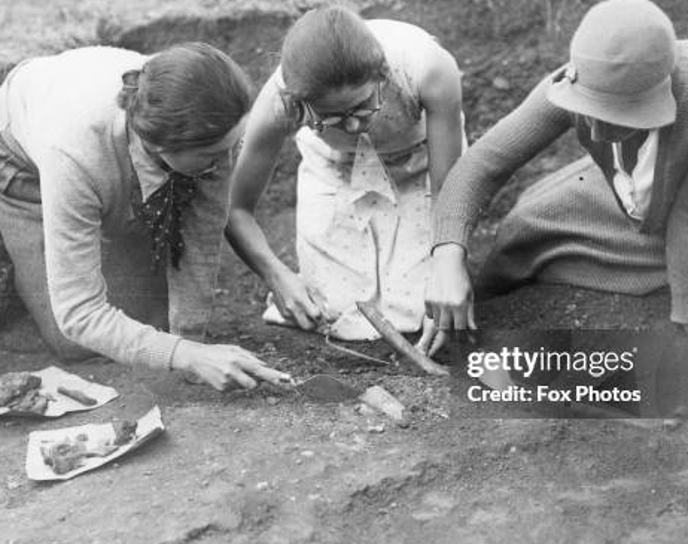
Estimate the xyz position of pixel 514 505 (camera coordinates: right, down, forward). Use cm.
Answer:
(39, 53, 271)

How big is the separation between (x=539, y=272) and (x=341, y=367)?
68 cm

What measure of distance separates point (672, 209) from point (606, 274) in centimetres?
42

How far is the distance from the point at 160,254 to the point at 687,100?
150cm

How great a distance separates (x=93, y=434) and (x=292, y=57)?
1083 mm

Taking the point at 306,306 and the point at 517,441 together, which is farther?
the point at 306,306

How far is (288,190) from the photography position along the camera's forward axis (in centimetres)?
450

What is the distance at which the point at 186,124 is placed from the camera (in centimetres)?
273

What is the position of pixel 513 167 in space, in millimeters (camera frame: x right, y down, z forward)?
(466, -288, 3282)

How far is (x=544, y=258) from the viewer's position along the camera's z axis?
11.7 feet

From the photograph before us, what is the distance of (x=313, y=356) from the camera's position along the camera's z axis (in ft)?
11.7

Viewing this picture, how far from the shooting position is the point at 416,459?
287 centimetres

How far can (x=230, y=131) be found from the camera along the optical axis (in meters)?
2.80

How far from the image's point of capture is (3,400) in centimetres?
324

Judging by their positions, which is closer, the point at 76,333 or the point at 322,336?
the point at 76,333

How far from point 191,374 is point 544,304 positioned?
3.56 feet

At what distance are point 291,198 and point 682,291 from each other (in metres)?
1.76

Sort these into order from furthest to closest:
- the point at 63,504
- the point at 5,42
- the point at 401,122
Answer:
the point at 5,42 → the point at 401,122 → the point at 63,504

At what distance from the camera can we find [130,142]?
2.98 meters

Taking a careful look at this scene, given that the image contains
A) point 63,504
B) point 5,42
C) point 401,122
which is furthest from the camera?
point 5,42

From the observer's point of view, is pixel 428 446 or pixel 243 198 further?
pixel 243 198

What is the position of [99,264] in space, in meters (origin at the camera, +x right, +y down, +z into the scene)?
(-0.62, -0.02, 3.03)

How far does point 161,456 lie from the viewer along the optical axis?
2.92 meters
